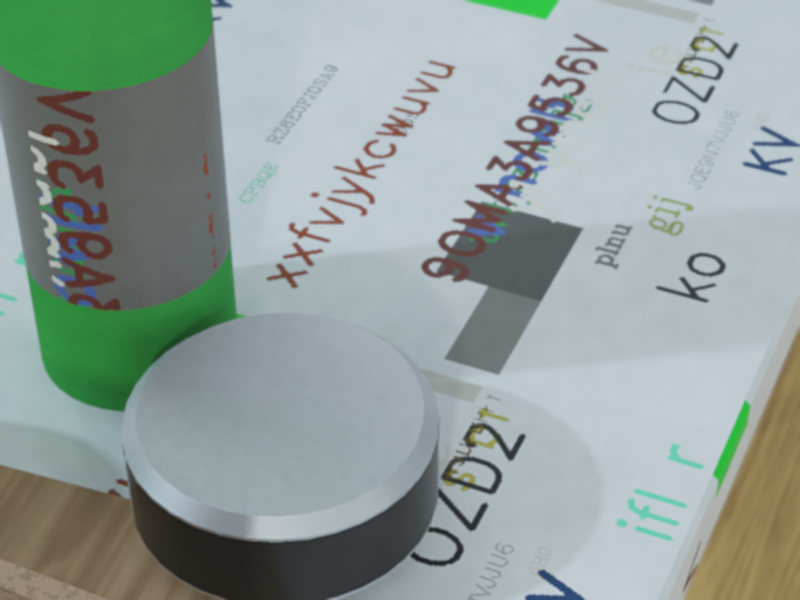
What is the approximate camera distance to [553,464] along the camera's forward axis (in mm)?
556

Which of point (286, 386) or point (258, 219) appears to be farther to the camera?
point (258, 219)

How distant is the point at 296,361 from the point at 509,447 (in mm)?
70

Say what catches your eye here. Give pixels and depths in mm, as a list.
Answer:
- can [282, 458]: 507 mm

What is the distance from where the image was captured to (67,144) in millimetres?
509

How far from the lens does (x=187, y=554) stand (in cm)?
50.6

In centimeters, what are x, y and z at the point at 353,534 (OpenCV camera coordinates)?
(-1.2, 6.0, 49.8)

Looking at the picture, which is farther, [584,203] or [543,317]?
[584,203]

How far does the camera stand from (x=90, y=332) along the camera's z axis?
55.3 centimetres

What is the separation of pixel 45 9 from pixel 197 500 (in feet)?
0.422

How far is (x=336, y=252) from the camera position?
0.626m

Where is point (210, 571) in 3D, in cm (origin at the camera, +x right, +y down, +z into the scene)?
(-4.9, 7.0, 50.5)

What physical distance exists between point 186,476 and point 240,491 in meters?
0.015

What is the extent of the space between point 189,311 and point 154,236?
3.3 centimetres

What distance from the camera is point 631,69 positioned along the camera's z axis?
702mm

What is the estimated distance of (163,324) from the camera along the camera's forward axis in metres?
0.553

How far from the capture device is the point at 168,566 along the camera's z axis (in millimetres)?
517

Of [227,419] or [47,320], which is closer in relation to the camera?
[227,419]
